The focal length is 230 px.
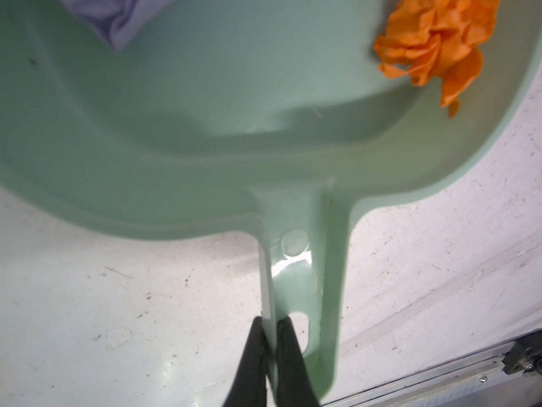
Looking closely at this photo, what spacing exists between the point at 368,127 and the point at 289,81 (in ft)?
0.121

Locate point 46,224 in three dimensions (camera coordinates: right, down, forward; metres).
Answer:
(-0.085, 0.007, 0.088)

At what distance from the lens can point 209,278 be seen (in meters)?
0.117

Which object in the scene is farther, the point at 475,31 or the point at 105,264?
the point at 105,264

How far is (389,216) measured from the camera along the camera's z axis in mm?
120

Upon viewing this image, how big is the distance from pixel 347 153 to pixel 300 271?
0.154 ft

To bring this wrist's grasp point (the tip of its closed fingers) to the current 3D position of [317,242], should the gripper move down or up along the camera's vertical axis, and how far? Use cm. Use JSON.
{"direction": "up", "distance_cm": 3.6}

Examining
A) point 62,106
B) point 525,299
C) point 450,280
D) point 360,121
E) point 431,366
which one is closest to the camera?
point 62,106

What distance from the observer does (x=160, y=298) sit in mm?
118

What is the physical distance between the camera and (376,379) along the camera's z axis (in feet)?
0.748

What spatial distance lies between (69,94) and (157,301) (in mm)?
92

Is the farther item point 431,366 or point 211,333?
point 431,366

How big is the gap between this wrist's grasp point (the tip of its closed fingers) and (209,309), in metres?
0.049

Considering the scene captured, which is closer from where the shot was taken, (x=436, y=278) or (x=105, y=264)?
(x=105, y=264)

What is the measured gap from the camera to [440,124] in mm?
77

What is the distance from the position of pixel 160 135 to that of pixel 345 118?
0.223 feet

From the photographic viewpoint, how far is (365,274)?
0.141 metres

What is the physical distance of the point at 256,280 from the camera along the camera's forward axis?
125 millimetres

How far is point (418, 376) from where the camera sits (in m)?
0.253

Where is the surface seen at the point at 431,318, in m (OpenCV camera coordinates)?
(0.132, 0.088, 0.188)

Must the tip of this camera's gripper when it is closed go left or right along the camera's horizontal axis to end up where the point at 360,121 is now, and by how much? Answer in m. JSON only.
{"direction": "right", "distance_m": 0.035}

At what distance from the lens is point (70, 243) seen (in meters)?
0.093

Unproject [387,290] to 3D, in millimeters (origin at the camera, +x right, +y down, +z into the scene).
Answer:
(78, 54, 154)

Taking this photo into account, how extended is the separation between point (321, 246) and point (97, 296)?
4.19 inches

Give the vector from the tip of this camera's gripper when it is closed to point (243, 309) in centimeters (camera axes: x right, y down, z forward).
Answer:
(-1.6, 0.8, 4.0)

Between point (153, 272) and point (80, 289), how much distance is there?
32 mm

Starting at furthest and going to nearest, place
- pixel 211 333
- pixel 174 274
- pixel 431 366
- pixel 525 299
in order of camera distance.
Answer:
pixel 431 366 > pixel 525 299 > pixel 211 333 > pixel 174 274
